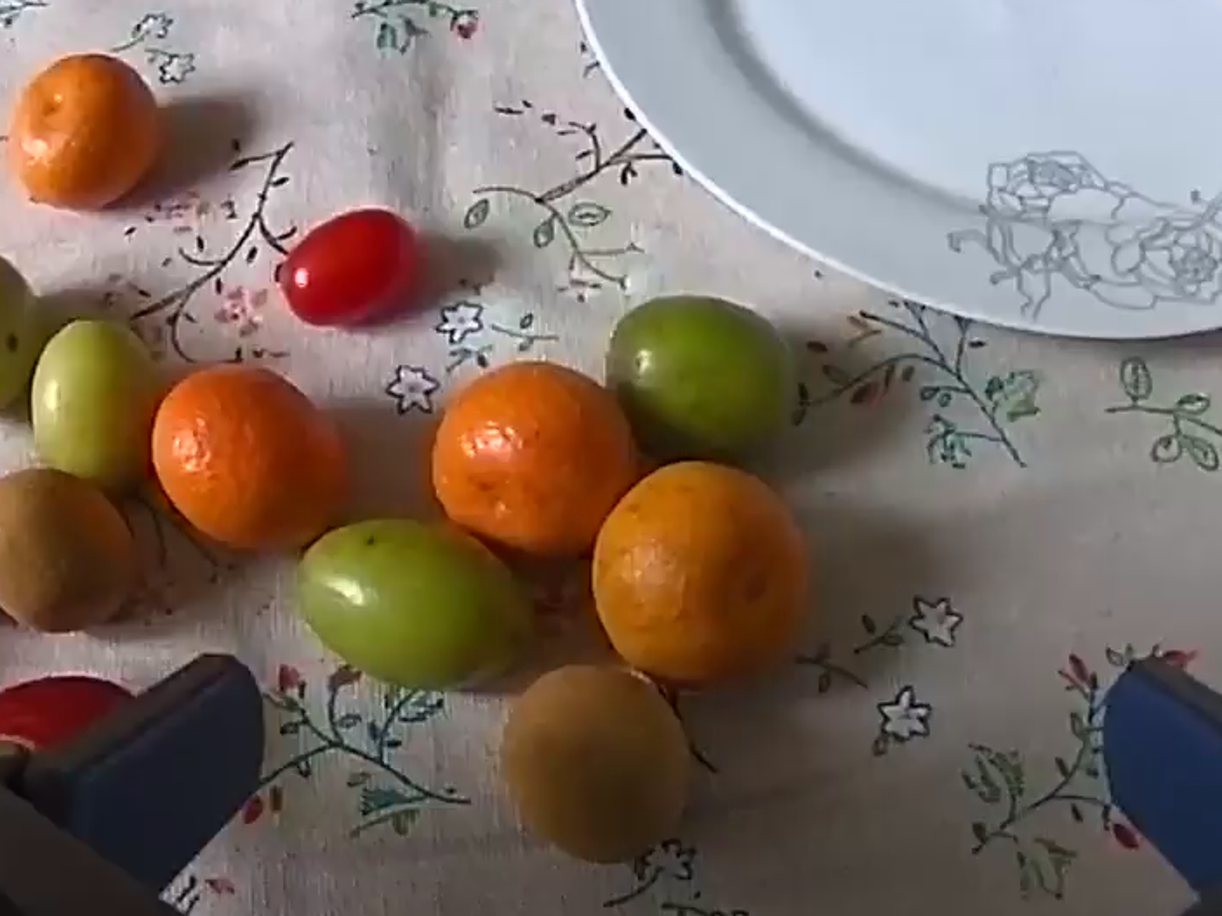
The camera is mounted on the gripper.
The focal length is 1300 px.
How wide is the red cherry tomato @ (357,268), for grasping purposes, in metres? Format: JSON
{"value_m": 0.027}

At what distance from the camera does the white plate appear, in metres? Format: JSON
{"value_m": 0.294}

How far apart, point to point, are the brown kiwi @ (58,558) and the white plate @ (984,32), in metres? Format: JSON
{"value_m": 0.229}

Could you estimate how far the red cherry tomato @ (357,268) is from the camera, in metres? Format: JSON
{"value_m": 0.234}

